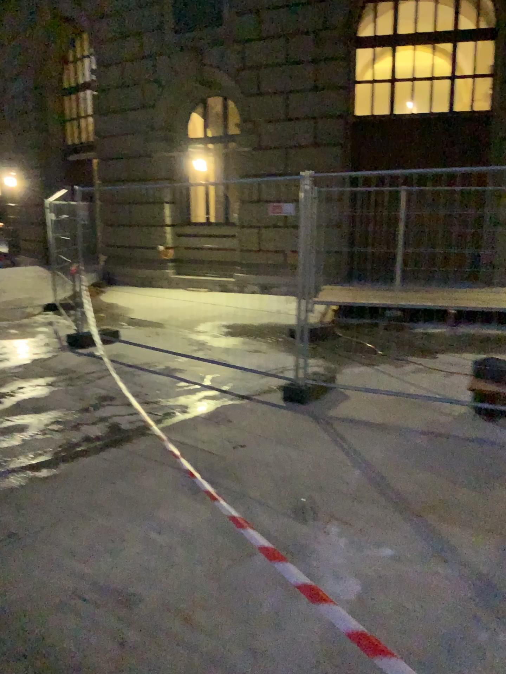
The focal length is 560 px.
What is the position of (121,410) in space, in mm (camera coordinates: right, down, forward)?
(-1080, 671, 4633)

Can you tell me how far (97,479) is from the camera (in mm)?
3396

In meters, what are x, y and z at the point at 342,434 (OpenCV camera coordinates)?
(0.67, 0.78, 4.17)

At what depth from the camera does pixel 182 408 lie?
4.77 meters

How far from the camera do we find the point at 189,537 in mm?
2779

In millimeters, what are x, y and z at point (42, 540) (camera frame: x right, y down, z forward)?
(-1024, 1027, 2738)

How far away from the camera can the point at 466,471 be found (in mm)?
3551

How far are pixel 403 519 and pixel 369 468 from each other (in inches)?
24.8

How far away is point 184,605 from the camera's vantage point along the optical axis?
7.43ft

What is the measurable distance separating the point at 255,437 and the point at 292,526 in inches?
50.5

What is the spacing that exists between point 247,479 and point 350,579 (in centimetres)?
110

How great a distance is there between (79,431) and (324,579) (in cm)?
237

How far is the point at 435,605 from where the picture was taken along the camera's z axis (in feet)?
7.48

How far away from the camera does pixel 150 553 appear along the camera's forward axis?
104 inches

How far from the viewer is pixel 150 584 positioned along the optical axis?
239cm

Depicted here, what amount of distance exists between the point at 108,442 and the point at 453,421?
104 inches

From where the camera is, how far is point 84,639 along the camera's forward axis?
2078 mm

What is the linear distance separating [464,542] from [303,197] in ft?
9.65
